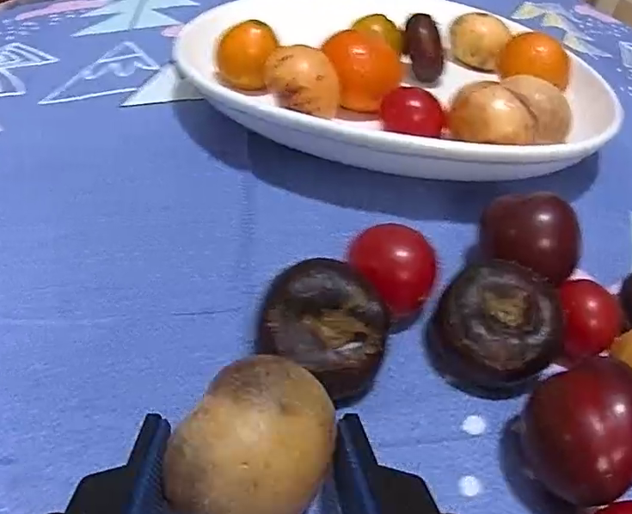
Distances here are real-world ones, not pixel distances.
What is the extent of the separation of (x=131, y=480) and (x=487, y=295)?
117mm

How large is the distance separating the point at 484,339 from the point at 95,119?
0.772 feet

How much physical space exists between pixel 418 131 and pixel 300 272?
0.347 ft

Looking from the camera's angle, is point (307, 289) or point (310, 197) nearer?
point (307, 289)

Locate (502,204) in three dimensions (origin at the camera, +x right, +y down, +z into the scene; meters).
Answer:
(0.067, -0.019, 0.180)

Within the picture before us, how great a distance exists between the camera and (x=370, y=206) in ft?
0.731

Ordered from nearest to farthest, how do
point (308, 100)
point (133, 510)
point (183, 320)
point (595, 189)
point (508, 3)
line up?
point (133, 510) → point (183, 320) → point (308, 100) → point (595, 189) → point (508, 3)

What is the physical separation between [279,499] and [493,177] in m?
0.165

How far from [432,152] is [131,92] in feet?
0.644

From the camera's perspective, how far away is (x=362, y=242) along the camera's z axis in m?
0.168

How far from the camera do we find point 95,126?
26.7cm

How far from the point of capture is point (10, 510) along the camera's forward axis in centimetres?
11.5

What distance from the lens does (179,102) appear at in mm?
286

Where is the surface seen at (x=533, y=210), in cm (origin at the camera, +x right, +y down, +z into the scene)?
(7.6, -1.7, 17.3)

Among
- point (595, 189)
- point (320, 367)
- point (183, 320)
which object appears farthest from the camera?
point (595, 189)

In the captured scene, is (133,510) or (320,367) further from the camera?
(320,367)

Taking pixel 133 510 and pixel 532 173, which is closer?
pixel 133 510

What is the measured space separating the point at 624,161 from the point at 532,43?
90mm

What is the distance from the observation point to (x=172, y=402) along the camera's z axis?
14.7 centimetres

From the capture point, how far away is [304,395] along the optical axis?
107 millimetres

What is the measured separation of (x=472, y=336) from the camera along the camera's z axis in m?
0.151

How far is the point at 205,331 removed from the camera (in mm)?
168

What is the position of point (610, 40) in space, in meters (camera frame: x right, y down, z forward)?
(0.323, -0.236, 0.475)
